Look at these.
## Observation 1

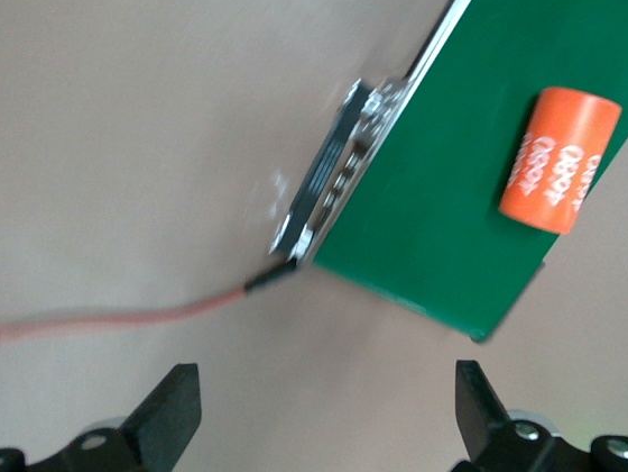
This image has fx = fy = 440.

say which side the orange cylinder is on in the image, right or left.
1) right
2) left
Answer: 1)
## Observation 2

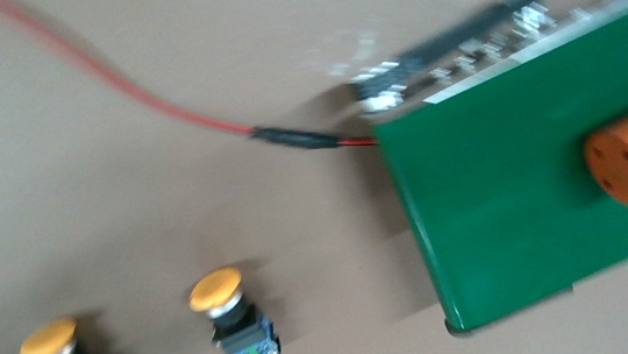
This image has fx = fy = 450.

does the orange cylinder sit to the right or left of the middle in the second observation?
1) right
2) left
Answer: 1)
